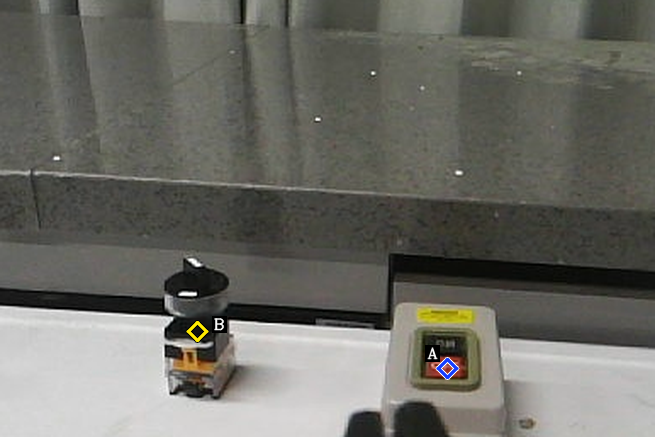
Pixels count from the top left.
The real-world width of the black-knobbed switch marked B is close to 0.033 m.
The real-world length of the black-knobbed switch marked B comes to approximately 0.076 m.
